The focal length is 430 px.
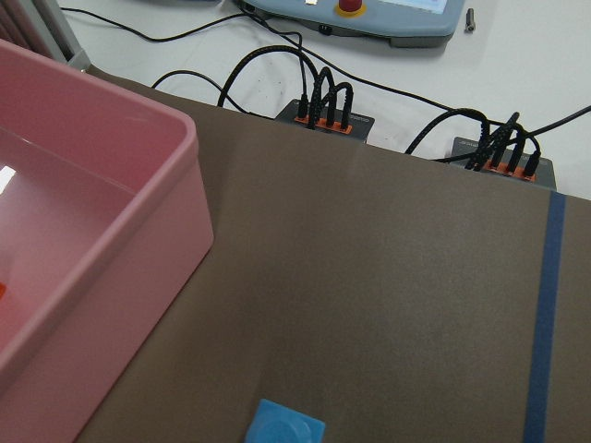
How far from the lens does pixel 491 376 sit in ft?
0.760

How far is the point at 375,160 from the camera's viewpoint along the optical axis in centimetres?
30.9

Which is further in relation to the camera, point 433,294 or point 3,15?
point 3,15

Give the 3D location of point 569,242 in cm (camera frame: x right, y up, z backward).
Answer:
(17.4, -1.4, -27.1)

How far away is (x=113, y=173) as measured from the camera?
11.42 inches

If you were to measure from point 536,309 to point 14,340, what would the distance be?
0.850 feet

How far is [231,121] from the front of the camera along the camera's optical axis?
33.2 cm

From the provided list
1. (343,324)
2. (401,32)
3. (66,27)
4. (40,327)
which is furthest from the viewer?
(401,32)

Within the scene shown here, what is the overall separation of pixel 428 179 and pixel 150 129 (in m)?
0.186

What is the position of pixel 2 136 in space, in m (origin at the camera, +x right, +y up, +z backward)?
(-0.227, 0.065, -0.328)

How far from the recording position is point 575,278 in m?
0.259

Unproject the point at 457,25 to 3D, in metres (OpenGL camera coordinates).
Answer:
(0.189, 0.229, -0.501)

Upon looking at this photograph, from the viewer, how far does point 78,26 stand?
1.888 ft

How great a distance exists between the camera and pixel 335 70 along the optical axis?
51.1 cm

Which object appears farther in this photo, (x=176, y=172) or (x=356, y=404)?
(x=356, y=404)

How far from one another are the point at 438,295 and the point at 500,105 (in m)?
0.313

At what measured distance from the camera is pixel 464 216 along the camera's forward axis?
28.3cm

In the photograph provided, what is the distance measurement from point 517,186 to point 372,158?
10.1cm

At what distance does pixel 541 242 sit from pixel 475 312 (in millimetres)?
69

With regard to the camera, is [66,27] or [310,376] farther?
[66,27]

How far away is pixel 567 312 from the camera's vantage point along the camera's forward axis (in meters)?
0.248

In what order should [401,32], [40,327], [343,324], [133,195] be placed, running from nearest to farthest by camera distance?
[40,327] < [343,324] < [133,195] < [401,32]

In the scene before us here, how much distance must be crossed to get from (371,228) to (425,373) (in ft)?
0.308
